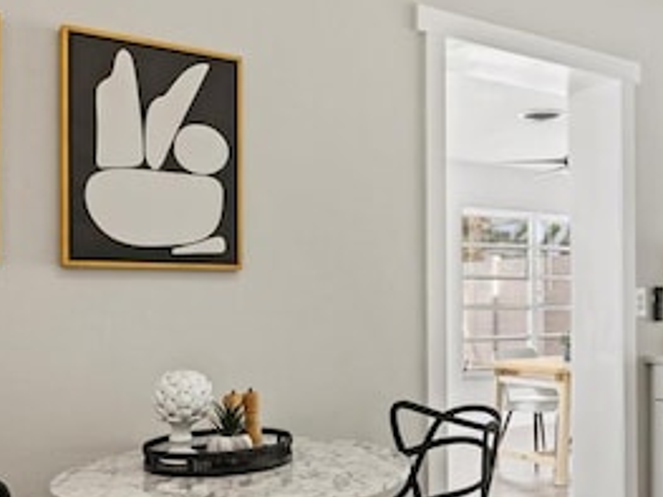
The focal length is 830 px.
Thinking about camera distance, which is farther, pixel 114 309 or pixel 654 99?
pixel 654 99

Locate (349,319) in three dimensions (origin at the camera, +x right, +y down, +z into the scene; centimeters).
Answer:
(7, 24, 281)

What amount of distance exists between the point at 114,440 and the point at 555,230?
6.28m

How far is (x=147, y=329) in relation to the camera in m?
2.53

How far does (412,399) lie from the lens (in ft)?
9.50

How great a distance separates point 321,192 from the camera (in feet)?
9.22

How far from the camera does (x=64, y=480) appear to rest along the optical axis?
2003 mm

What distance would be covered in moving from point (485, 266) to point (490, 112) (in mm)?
2196

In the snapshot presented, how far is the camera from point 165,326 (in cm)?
255

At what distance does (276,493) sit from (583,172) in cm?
243

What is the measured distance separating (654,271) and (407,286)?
1.36 metres

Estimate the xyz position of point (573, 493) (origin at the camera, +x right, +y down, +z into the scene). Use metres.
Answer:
(1.11, 1.13, 3.62)

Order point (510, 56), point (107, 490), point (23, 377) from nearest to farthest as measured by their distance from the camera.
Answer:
point (107, 490) < point (23, 377) < point (510, 56)

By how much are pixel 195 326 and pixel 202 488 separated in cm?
78

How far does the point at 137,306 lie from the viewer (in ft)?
8.27

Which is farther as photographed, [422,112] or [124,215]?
[422,112]

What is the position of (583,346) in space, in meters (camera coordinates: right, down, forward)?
(1.14, 0.44, 3.61)

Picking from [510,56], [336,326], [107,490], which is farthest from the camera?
[510,56]

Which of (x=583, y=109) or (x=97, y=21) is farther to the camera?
(x=583, y=109)

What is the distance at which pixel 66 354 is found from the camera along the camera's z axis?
7.94 ft

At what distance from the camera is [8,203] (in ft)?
7.84

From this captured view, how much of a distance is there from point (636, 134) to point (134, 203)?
219 centimetres

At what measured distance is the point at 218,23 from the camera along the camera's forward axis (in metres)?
2.71
